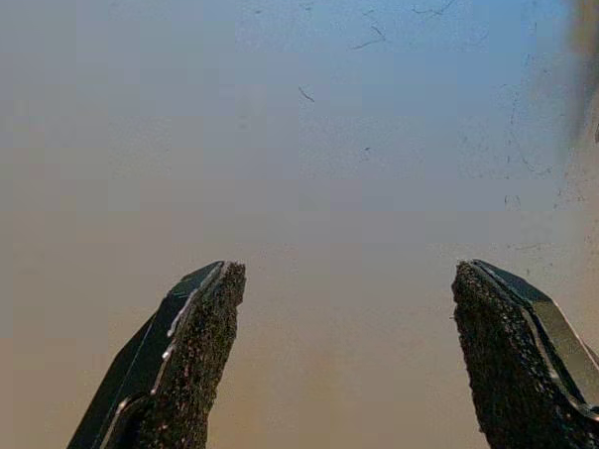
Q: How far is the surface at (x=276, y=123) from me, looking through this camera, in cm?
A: 24.3 centimetres
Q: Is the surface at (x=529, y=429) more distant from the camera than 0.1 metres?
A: no
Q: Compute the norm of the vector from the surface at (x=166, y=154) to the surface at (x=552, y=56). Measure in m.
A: 0.236 metres
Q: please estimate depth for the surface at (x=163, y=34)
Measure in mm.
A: 217 millimetres
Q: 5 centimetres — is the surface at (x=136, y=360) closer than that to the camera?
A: no
